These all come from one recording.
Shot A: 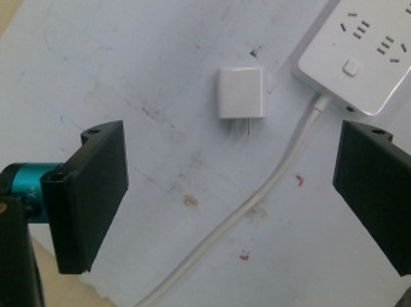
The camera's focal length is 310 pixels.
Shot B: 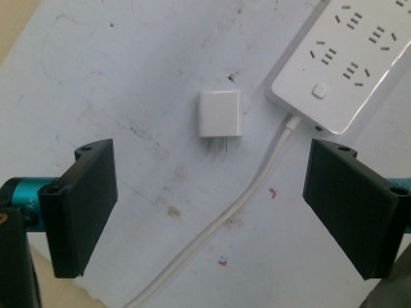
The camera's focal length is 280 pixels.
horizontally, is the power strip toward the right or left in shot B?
Right
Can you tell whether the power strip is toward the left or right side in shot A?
Right
